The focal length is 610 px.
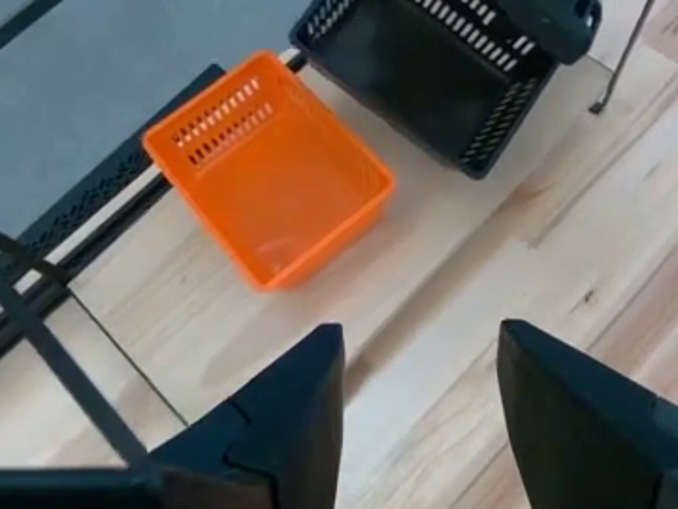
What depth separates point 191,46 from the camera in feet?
5.436

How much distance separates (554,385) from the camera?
0.262ft

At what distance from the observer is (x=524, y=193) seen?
484 millimetres

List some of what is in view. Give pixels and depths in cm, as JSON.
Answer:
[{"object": "orange basket", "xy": [268, 191], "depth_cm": 48.1}]

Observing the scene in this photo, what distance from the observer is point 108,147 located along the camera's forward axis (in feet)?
5.180

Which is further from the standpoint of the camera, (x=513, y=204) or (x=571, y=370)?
(x=513, y=204)

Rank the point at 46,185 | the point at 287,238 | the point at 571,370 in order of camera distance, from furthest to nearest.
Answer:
the point at 46,185 → the point at 287,238 → the point at 571,370

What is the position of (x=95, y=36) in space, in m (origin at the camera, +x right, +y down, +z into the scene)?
(-0.685, -0.613, 1.725)

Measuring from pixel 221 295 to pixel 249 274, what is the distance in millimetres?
44

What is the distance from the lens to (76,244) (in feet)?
1.658

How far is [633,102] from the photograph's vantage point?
0.498 meters

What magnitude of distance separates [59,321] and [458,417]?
0.323m

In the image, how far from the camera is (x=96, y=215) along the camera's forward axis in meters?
0.516

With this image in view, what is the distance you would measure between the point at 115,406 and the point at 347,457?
6.99 inches

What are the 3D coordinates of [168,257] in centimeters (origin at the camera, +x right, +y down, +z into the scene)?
(-13.0, 0.2, 47.4)

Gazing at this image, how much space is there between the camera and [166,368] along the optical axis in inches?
17.71

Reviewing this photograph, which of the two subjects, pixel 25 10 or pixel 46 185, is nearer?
pixel 46 185

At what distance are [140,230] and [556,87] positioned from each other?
0.365 meters
